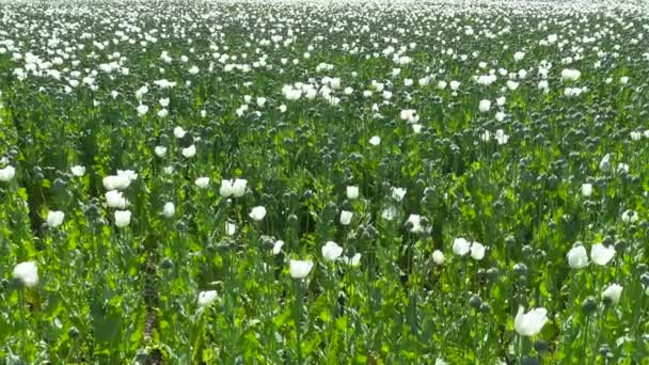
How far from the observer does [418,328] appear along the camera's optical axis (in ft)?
12.7

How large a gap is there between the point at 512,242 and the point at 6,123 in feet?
21.8

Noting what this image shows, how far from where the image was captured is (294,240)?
4934 mm

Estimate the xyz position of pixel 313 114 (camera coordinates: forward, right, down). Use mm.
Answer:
(8133, -122, -740)

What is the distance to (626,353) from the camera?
341cm

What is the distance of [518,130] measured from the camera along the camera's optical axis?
716 centimetres

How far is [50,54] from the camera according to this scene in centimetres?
1425

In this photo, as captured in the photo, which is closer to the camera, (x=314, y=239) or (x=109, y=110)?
(x=314, y=239)

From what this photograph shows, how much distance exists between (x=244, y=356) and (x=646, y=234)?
2.75m

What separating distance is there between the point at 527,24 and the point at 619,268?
55.0 feet

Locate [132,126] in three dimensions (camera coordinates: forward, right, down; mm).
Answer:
(7816, -2009, -588)

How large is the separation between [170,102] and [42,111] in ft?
6.23

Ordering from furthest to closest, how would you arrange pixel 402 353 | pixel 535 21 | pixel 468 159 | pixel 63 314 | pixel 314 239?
pixel 535 21
pixel 468 159
pixel 314 239
pixel 63 314
pixel 402 353

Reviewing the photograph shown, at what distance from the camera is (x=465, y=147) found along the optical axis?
721cm

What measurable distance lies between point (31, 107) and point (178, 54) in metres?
5.96

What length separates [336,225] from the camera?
5.99 m

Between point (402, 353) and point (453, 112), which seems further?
point (453, 112)

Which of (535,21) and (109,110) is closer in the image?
(109,110)

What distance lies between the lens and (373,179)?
22.3 ft

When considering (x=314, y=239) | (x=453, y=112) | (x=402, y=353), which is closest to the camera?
(x=402, y=353)

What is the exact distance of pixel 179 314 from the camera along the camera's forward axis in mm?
4203

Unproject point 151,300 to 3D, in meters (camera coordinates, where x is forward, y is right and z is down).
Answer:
(5.27, -1.23, 0.83)

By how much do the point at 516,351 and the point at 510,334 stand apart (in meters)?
0.97
